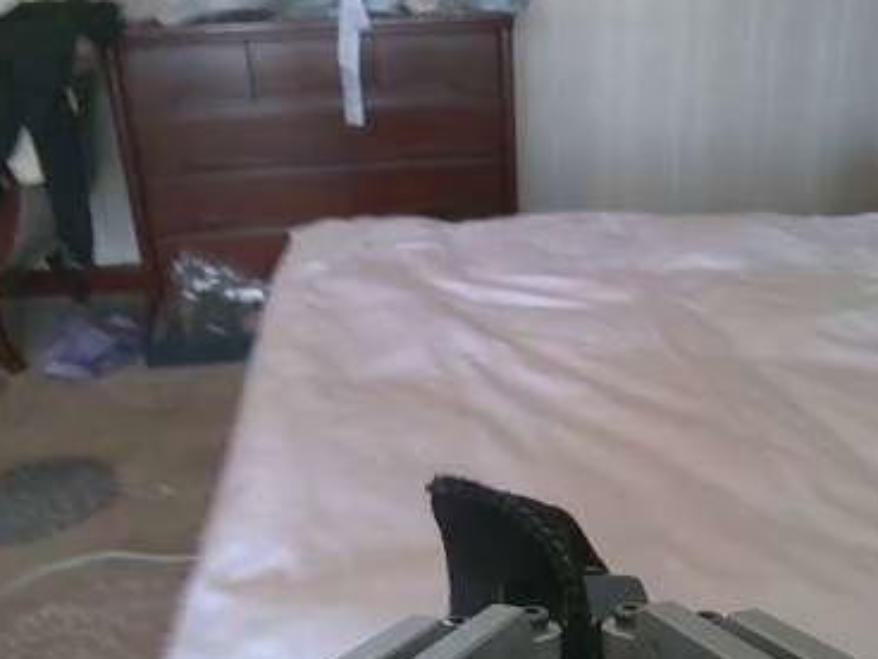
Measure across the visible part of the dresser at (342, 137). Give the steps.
Actual size ~ 116.0 cm
Opposite edges: (124, 159), (514, 121)
Size in the image = sqrt((514 - 124)**2 + (159 - 121)**2) = 392 px
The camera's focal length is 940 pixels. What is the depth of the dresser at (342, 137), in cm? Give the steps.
Distance from the camera = focal length * actual size / size in the image = 940 * 116.0 / 392 = 278.2 cm
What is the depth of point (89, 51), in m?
2.58
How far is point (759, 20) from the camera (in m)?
3.33
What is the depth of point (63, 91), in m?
2.33
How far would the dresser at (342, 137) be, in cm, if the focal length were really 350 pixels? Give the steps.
Distance from the camera = focal length * actual size / size in the image = 350 * 116.0 / 392 = 103.6 cm
